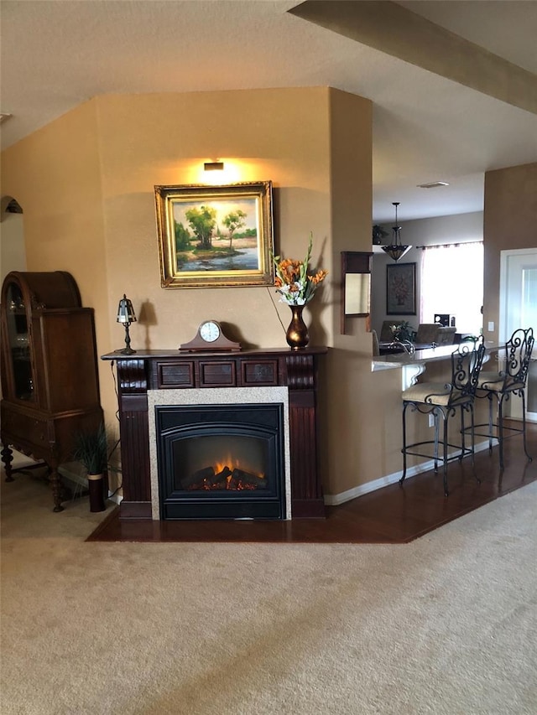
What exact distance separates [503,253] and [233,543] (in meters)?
4.47

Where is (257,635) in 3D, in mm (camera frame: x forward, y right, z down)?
(2477, -50, 1218)

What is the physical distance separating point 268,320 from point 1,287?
2.73 m

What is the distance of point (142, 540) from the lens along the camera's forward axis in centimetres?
348

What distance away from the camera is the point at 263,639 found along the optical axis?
2.44 meters

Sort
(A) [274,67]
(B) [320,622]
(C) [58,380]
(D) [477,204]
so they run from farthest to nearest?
(D) [477,204] > (C) [58,380] > (A) [274,67] > (B) [320,622]

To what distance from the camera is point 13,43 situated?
294cm

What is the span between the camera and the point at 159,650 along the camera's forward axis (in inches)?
94.3

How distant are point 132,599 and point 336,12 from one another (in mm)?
3152

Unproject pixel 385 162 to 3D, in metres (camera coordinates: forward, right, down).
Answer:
(5.68, 1.17, -1.96)

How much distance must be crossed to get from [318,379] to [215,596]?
1.58 m

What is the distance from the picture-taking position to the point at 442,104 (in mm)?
4020

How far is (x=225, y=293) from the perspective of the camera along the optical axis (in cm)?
384

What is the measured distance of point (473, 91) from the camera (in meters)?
3.80

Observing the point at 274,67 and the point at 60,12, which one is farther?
the point at 274,67

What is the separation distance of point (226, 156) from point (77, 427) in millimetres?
2186

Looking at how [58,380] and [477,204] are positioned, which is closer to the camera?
[58,380]

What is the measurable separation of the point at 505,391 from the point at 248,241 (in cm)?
246

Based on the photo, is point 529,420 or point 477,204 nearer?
point 529,420

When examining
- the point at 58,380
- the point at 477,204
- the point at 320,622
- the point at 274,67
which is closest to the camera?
the point at 320,622

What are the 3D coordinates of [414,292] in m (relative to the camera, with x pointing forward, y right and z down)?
(10.32, 2.67, -1.19)

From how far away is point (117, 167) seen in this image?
149 inches

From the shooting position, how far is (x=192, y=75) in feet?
11.2
